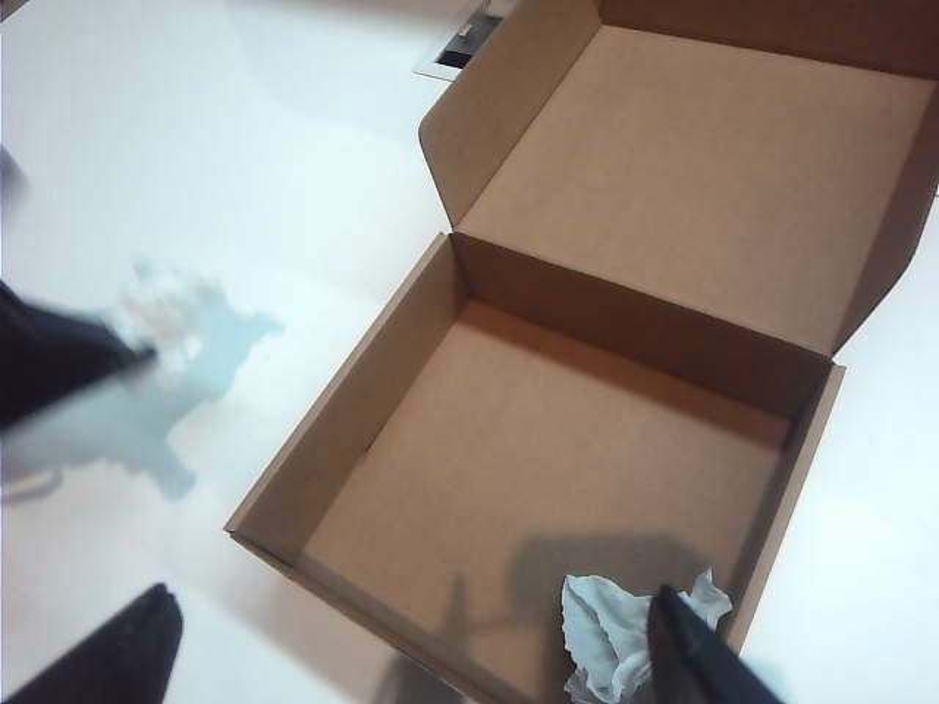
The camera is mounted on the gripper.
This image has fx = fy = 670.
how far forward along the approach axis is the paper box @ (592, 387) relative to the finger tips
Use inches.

The paper box @ (592, 387) is 9.2 in ahead.

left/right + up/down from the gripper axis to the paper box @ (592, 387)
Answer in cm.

Move the gripper 6.5 cm to the right and 12.3 cm down.

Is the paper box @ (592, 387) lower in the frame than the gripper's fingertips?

No.

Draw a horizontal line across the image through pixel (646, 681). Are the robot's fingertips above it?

Yes.

